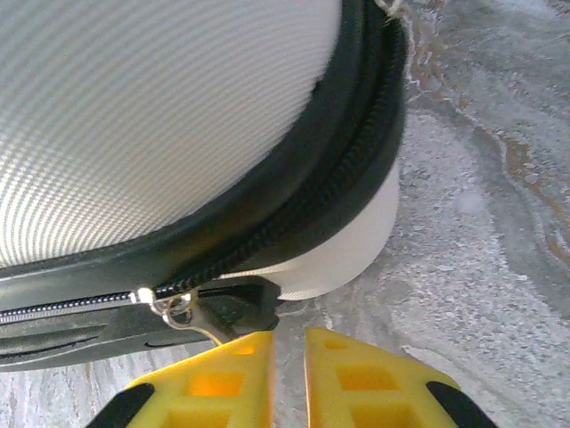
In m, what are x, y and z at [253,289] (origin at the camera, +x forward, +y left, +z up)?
(0.102, 0.010, -0.022)

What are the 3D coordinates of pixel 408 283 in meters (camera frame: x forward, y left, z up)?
(0.159, -0.056, -0.031)

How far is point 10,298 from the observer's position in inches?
3.05

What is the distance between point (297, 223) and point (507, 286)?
11.9 cm

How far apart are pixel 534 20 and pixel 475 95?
5.9 centimetres

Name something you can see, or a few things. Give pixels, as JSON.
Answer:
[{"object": "black zipper band", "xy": [312, 197]}]

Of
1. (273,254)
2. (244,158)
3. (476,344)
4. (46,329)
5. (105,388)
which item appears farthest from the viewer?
(105,388)

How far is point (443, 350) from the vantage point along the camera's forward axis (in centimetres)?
14.2

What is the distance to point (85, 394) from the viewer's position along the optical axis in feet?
0.63

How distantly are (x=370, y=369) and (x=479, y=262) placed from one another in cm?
10.6

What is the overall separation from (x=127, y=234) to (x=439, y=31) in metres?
0.23

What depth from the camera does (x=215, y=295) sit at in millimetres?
93

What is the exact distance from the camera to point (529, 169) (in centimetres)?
16.1

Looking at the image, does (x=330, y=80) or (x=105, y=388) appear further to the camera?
(x=105, y=388)

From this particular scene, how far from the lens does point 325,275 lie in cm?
12.1

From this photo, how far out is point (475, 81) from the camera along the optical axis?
0.19 meters

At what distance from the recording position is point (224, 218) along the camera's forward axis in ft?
0.21
